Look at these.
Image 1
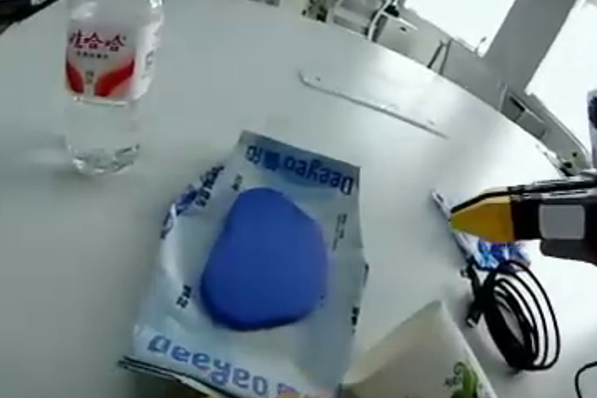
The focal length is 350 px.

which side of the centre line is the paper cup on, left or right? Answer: right
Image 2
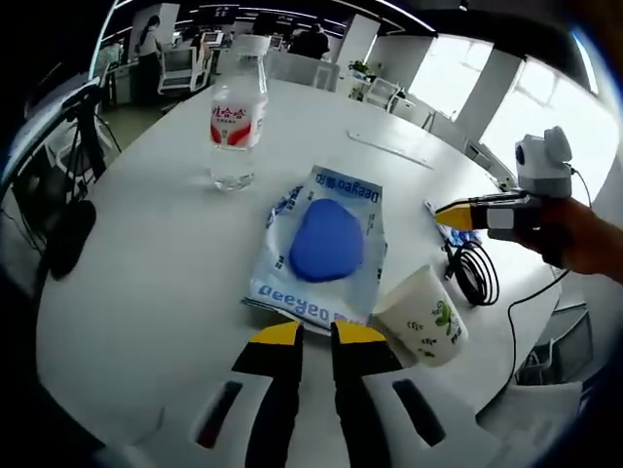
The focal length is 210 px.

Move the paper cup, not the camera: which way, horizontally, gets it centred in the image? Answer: left
